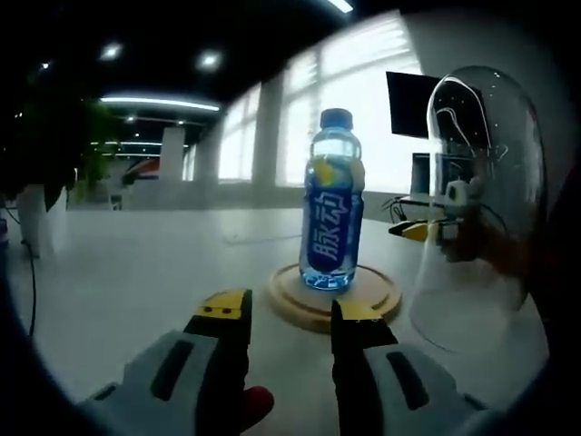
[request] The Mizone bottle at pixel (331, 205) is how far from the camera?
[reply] ~19.3 centimeters
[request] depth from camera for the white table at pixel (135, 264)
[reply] ~24.2 centimeters
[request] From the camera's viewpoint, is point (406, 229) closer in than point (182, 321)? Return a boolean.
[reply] false
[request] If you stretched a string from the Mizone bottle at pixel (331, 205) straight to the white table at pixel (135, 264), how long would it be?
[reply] ~33.9 centimeters
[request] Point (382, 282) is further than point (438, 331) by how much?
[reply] ~9.7 centimeters
